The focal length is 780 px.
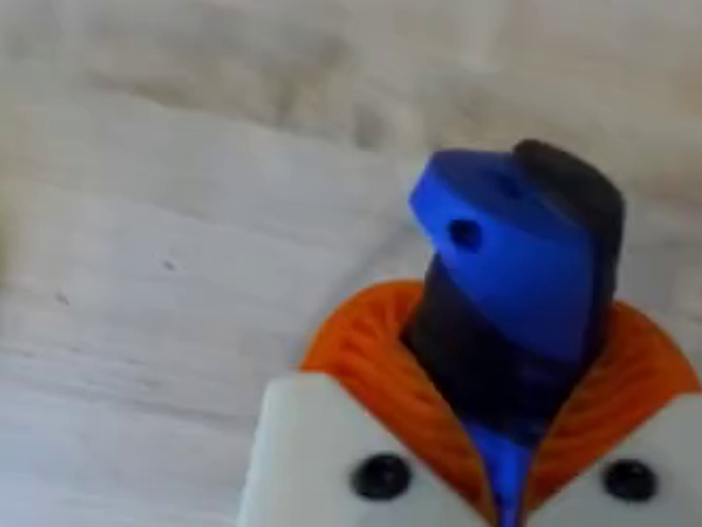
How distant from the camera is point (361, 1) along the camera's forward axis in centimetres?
36.2

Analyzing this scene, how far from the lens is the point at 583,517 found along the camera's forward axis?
4.74 inches

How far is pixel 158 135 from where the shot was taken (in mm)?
374

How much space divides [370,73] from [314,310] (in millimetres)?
111

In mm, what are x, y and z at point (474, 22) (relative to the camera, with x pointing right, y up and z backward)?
(57, 110, -356)

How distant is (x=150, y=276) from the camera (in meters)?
0.38

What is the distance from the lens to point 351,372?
0.540ft

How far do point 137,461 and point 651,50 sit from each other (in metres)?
0.30

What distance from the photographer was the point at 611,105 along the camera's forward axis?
349 mm

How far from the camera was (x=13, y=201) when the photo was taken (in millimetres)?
382

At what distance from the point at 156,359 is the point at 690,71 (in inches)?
10.96

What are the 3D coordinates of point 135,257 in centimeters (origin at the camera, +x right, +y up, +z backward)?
(-9.5, 0.3, -37.5)

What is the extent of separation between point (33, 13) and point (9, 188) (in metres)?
0.08

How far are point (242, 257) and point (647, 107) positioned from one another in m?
0.20

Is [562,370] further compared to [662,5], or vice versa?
[662,5]

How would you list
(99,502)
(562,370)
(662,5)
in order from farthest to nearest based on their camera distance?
(99,502)
(662,5)
(562,370)

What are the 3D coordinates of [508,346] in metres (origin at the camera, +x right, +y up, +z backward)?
(0.034, -0.018, -0.165)

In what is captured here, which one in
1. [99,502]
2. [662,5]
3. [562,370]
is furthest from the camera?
[99,502]

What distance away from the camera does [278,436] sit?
0.15 metres

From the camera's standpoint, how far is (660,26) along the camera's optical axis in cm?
34.6

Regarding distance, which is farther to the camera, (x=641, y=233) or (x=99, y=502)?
(x=99, y=502)

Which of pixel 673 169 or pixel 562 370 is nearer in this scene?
pixel 562 370

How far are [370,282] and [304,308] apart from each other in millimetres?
32
